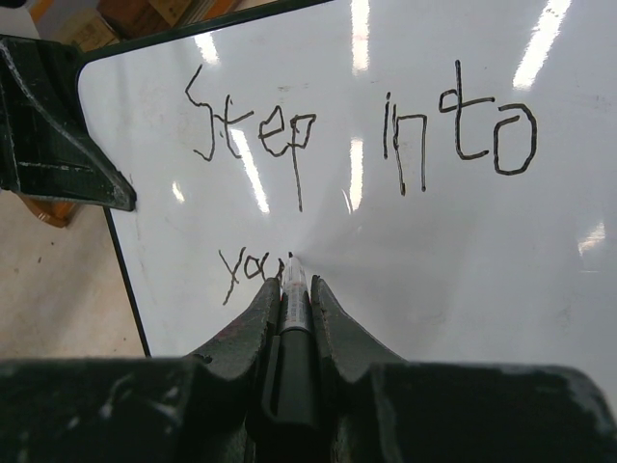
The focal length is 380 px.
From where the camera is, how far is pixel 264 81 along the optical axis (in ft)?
0.654

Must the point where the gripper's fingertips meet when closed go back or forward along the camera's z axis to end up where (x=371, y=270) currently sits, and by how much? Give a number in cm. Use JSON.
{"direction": "forward", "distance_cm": 5.9}

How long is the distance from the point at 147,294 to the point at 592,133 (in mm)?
285

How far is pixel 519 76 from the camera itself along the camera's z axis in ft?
0.511

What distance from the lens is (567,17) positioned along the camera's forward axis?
144mm

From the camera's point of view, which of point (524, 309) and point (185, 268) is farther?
point (185, 268)

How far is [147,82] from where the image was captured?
22.6 centimetres

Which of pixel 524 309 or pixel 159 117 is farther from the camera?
pixel 159 117

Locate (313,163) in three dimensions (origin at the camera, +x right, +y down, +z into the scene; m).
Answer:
(0.003, -0.038, 0.203)

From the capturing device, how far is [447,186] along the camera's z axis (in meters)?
0.180

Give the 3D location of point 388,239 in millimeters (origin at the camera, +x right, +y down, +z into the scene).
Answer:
(42, 3, 199)

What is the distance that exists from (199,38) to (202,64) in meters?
0.013

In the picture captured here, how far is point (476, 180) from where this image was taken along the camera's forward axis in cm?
17.4

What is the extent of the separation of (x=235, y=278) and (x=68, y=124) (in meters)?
0.151

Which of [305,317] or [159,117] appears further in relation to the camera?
[159,117]

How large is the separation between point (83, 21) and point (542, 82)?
619 mm

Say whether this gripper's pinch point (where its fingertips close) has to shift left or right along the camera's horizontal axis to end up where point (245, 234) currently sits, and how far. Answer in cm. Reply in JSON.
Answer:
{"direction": "left", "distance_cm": 3.5}

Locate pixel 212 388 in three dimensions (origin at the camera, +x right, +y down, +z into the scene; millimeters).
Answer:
(-11, 17, 42)

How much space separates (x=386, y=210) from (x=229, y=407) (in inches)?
6.28

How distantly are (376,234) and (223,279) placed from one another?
0.360 feet

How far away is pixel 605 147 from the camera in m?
0.152

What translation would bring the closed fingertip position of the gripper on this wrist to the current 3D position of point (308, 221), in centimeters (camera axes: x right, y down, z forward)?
(0.4, -2.8, 6.6)

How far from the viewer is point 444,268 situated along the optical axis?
192 millimetres

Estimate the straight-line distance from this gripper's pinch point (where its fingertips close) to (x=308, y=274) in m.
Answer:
0.076

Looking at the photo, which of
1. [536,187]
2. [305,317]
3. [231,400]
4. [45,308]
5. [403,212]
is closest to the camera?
[231,400]

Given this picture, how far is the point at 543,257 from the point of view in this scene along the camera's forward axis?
0.173 meters

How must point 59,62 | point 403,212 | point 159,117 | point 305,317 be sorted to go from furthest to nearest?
1. point 59,62
2. point 159,117
3. point 403,212
4. point 305,317
